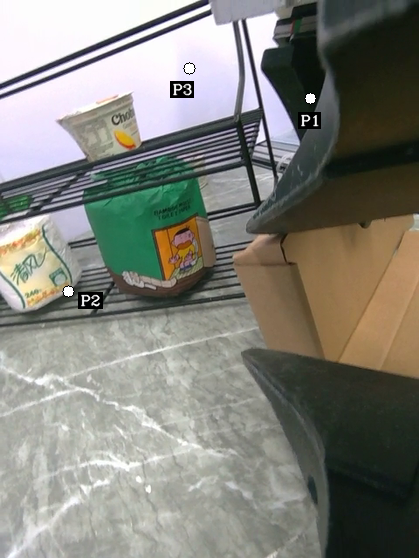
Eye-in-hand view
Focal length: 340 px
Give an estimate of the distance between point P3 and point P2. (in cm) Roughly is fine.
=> About 49 cm
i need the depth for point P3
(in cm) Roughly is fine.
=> About 65 cm
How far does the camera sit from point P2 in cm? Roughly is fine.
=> About 45 cm
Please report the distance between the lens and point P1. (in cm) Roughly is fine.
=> About 19 cm
